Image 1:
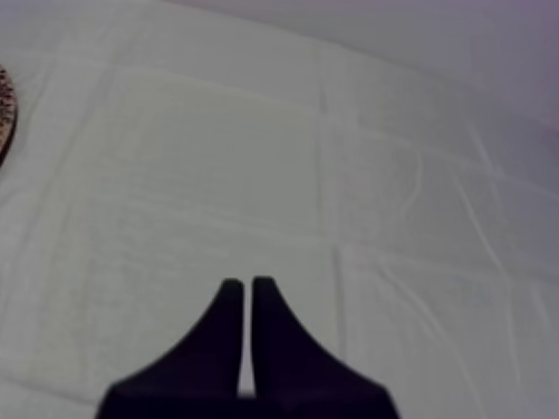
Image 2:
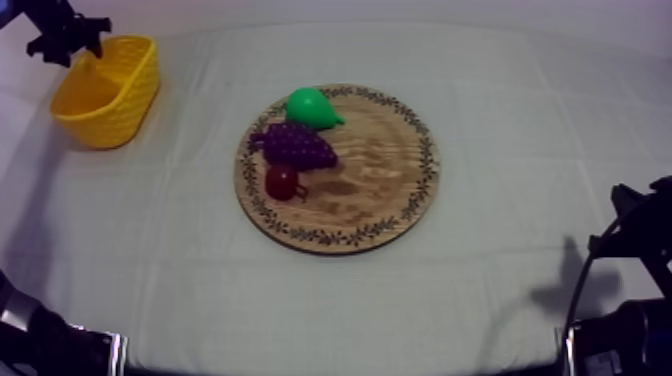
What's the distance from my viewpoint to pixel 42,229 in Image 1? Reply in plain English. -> The range from the camera to pixel 42,229 in Image 1 is 287 mm.
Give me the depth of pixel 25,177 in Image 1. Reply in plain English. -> The range from the camera to pixel 25,177 in Image 1 is 312 mm.
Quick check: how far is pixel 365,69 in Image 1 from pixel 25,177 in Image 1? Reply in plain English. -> Straight-line distance, pixel 365,69 in Image 1 to pixel 25,177 in Image 1: 458 mm.
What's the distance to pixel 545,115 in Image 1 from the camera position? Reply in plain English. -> Pixel 545,115 in Image 1 is at a depth of 665 mm.
